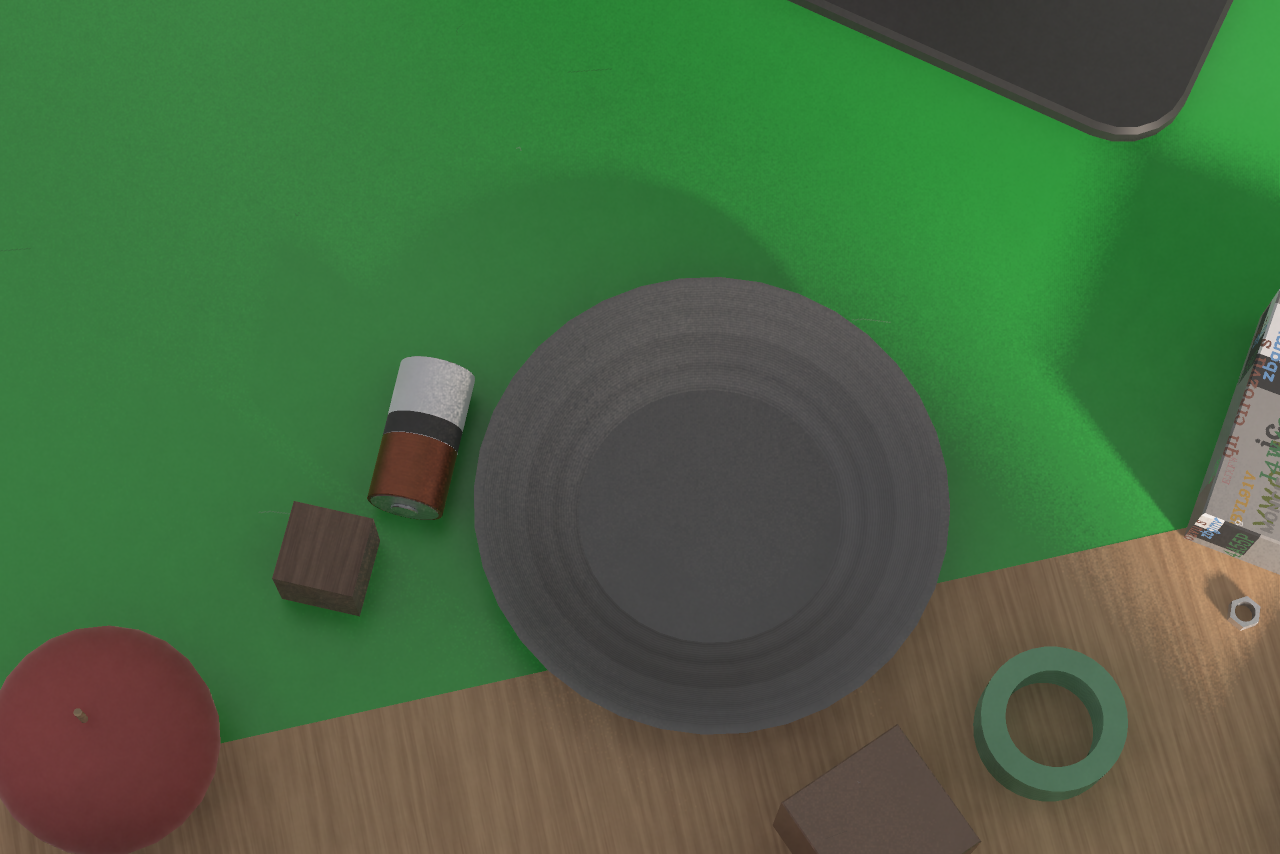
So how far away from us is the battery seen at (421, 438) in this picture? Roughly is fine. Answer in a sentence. The battery seen at (421, 438) is at a depth of 0.86 m.
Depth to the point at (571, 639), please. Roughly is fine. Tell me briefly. The point at (571, 639) is at a depth of 0.85 m.
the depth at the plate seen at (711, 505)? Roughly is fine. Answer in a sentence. By my estimate, the plate seen at (711, 505) is 0.88 m from the camera.
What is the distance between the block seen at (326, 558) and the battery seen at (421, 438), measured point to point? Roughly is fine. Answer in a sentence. The distance separating the block seen at (326, 558) and the battery seen at (421, 438) is roughly 0.05 m.
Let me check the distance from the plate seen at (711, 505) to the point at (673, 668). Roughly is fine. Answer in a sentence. In the real scene, the plate seen at (711, 505) and the point at (673, 668) are separated by 0.06 m, point to point.
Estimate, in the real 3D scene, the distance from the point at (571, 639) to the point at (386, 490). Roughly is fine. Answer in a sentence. Measured in 3D, the distance from the point at (571, 639) to the point at (386, 490) is 0.08 m.
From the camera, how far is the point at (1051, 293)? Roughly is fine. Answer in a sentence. In camera coordinates, the point at (1051, 293) has a depth of 0.91 m.
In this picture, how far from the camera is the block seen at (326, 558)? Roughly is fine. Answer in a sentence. The block seen at (326, 558) is at a depth of 0.85 m.
